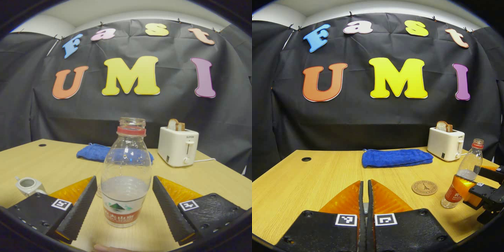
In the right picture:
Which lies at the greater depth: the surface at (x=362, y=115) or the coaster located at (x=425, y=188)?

surface at (x=362, y=115)

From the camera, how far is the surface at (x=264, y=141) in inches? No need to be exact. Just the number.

20

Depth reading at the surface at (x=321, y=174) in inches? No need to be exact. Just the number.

16

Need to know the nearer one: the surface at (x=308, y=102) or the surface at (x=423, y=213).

surface at (x=423, y=213)

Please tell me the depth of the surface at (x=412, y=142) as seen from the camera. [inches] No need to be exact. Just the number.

28

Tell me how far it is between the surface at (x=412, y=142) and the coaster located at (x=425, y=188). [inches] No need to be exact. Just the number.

16

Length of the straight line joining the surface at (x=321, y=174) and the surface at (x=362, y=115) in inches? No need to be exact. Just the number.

16

